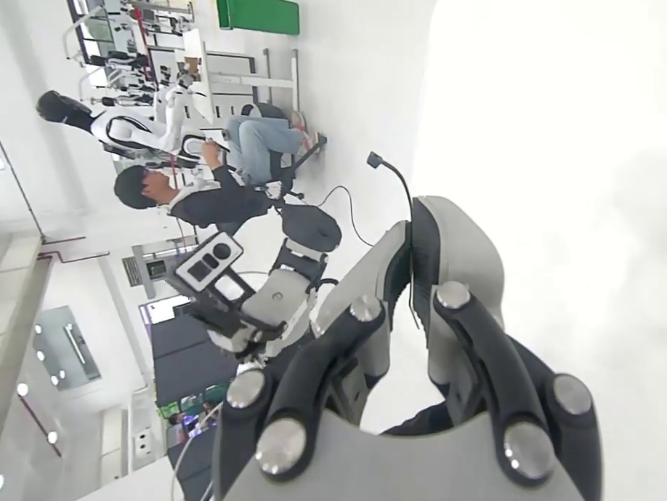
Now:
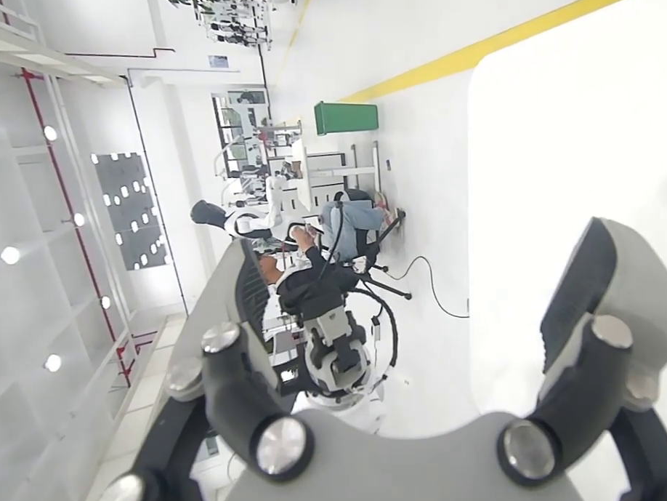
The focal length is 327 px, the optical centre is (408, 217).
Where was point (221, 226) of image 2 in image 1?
[87, 129]
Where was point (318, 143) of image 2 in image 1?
[220, 39]
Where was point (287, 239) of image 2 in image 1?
[181, 153]
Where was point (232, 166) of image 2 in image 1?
[90, 49]
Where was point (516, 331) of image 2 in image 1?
hidden
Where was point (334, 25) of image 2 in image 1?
out of view
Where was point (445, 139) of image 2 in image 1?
[377, 63]
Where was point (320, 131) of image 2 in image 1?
[224, 24]
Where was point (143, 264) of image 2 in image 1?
out of view
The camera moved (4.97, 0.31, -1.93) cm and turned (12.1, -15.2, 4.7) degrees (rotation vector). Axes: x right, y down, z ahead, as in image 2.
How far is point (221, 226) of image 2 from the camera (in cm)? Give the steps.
In image 1: (87, 129)
Lens distortion: small
With the camera's turn undone = (87, 129) rotated by (-12.1, 15.2, -4.7) degrees = (227, 227)
Shift in x = 227 - 221 = 6 px, too small to triangulate
Depth by eye ≈ 261.0 cm
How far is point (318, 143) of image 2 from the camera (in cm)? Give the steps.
In image 1: (220, 39)
Lens distortion: small
With the camera's turn undone = (220, 39) rotated by (-12.1, 15.2, -4.7) degrees = (323, 143)
Shift in x = 323 - 318 = 5 px, too small to triangulate
Depth by eye ≈ 448.7 cm
